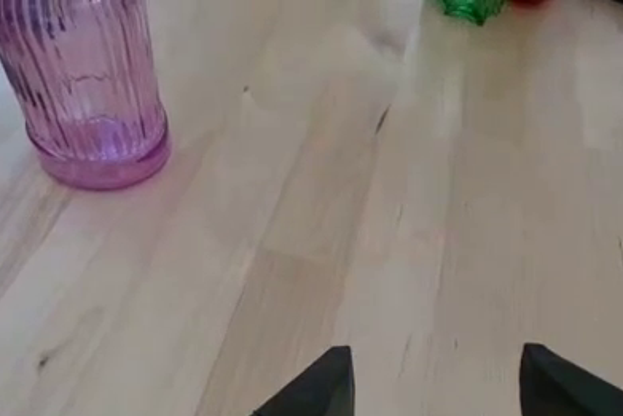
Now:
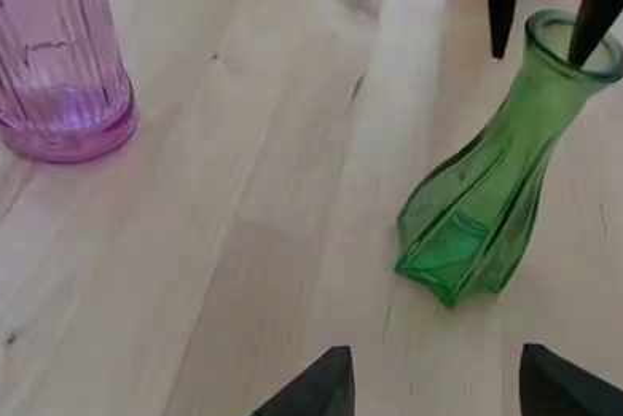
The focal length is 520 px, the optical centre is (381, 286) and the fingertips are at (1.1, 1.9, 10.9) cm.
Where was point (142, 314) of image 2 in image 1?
[170, 337]
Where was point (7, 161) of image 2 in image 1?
[46, 187]
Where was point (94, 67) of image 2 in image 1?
[133, 100]
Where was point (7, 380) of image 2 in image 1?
[39, 398]
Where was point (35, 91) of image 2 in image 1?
[77, 122]
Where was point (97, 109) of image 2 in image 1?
[134, 139]
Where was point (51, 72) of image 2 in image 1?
[93, 103]
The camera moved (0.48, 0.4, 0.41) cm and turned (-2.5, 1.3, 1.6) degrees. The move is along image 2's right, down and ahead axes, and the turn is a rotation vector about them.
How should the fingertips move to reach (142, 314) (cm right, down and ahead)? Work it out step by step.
In image 1: (170, 337)
Lens distortion: small
Corrected for the turn = (170, 337) rotated by (2.5, -1.3, -1.6) degrees = (158, 321)
Disparity in x = 158 - 142 = 16 px
Pixels from centre = 158 - 381 = -223 px
Depth = (focal length × move right - pixels from centre × move ahead) / disparity = (520 × 0.48 - (-223) × 0.41) / 16 = (249.6 - (-91.43)) / 16 = 341.03 / 16 = 21.3 cm
Right of the camera = (x - centre x) × depth / focal length = (142 - 381) × 21.3 / 520 = -9.8 cm
Down from the camera = (y - centre y) × depth / focal length = (314 - 286) × 21.3 / 520 = 1.1 cm
From the fingertips = (right, down, depth) - fingertips = (-9.8, 1.1, 21.3) - (1.1, 1.9, 10.9) = (-10.9, -0.8, 10.4) cm
Between the fingers? no
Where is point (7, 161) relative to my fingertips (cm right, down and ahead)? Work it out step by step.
In image 1: (46, 187)
Lens distortion: small
Corrected for the turn = (46, 187) rotated by (2.5, -1.3, -1.6) degrees = (23, 171)
Disparity in x = 23 - 7 = 16 px
Pixels from centre = 23 - 381 = -358 px
Depth = (focal length × move right - pixels from centre × move ahead) / disparity = (520 × 0.48 - (-358) × 0.41) / 16 = (249.6 - (-146.78)) / 16 = 396.38 / 16 = 24.8 cm
Right of the camera ≈ -18.1 cm
Down from the camera ≈ -6.0 cm
From the fingertips = (right, down, depth) - fingertips = (-18.1, -6.0, 24.8) - (1.1, 1.9, 10.9) = (-19.2, -7.9, 13.9) cm
Between the fingers? no
